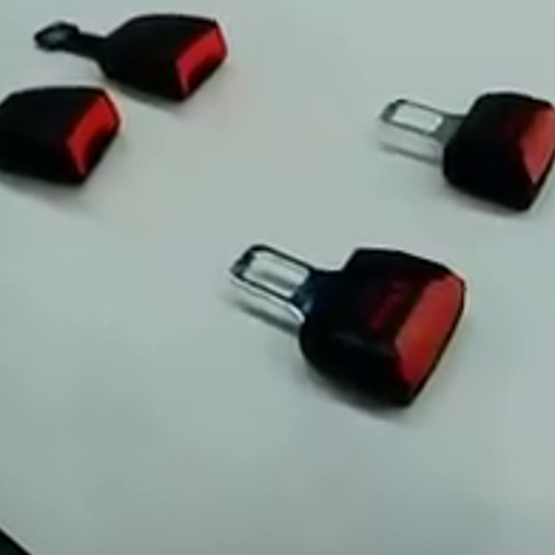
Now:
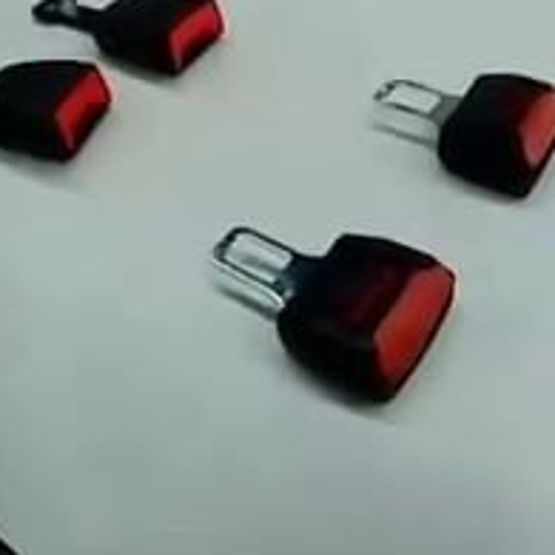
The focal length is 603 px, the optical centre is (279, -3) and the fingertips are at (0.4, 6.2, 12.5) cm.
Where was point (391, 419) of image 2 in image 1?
[408, 423]
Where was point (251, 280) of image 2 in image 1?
[270, 295]
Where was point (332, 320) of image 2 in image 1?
[353, 330]
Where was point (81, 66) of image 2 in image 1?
[90, 92]
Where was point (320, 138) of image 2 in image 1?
[325, 158]
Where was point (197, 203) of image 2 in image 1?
[210, 224]
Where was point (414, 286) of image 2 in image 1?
[428, 295]
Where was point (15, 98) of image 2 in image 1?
[24, 124]
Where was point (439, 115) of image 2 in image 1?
[443, 133]
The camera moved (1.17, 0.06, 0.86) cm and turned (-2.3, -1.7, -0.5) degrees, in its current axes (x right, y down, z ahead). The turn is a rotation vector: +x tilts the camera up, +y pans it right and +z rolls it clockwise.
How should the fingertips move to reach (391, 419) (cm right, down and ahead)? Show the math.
In image 1: (408, 423)
Lens distortion: too large to triangulate
Estimated depth ~ 16.1 cm
Right of the camera ~ 3.7 cm
Down from the camera ~ 14.0 cm
Offset = (right, down, depth) - fingertips = (3.7, 14.0, 16.1) - (0.4, 6.2, 12.5) = (3.3, 7.8, 3.6) cm
Between the fingers? no
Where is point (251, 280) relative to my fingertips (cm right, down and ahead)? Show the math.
In image 1: (270, 295)
Lens distortion: large, but it mostly cancels out here
Corrected for the turn = (270, 295) rotated by (2.3, 1.7, 0.5) degrees = (285, 265)
Disparity in x = 285 - 251 = 34 px
Pixels from centre = 285 - 279 = 6 px
Depth = (focal length * move right - pixels from centre * move ahead) / disparity = (603 * 1.17 - 6 * 0.86) / 34 = (705.51 - 5.16) / 34 = 700.35 / 34 = 20.6 cm
Right of the camera ~ -1.0 cm
Down from the camera ~ 10.5 cm
Offset = (right, down, depth) - fingertips = (-1.0, 10.5, 20.6) - (0.4, 6.2, 12.5) = (-1.4, 4.3, 8.1) cm
Between the fingers? no
